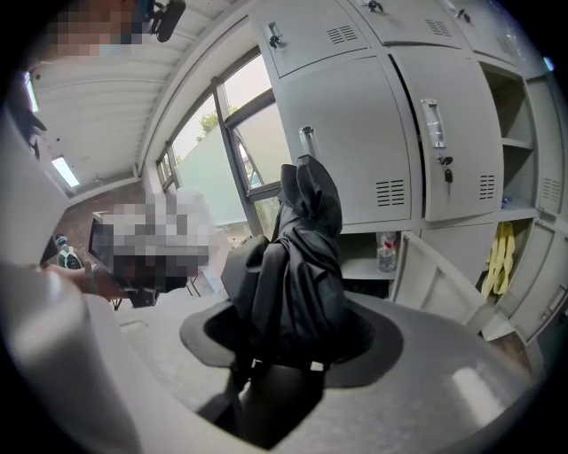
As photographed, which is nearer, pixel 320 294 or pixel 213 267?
pixel 320 294

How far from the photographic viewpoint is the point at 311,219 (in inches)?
4.57

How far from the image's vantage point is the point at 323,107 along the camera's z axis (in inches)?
10.41

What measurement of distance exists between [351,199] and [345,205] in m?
0.022

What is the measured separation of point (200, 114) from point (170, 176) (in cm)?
154.8

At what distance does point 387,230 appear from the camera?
31.3cm

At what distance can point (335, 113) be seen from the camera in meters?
0.259

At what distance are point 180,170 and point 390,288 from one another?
3117 millimetres

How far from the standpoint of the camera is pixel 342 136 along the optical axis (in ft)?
0.909

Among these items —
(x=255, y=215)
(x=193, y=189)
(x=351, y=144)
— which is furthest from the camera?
(x=255, y=215)

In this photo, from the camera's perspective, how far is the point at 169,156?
77.91 inches

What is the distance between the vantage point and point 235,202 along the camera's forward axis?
1.622 meters

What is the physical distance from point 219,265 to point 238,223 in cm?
67.8

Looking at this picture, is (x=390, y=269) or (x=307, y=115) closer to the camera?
(x=307, y=115)

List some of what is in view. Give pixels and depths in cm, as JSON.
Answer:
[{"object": "locker doors", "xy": [355, 133], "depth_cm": 26.1}, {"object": "black umbrella", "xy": [297, 266], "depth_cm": 8.5}]

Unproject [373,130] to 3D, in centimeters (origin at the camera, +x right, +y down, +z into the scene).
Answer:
(20.2, -21.5, 24.0)

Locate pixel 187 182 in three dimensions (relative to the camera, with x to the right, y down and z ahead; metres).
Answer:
(-1.728, -0.732, 1.996)

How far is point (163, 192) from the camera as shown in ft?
8.315
